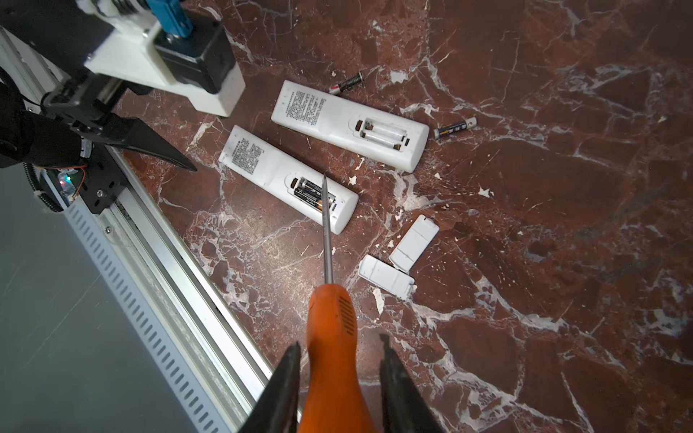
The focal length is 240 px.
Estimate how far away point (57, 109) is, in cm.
17.5
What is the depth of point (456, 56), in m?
0.273
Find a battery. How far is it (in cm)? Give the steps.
Position in the image: (357, 78)
Edges: (330, 93), (362, 75)
Span in the image = √((362 − 330)² + (93 − 75)²) = 37 px
Physical span ≈ 4.2 cm
Distance from the camera = focal length × physical span / span in the image = 240 × 4.2 / 37 = 27.2 cm
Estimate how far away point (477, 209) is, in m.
0.261
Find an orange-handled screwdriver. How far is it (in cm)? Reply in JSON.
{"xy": [335, 411], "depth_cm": 7.5}
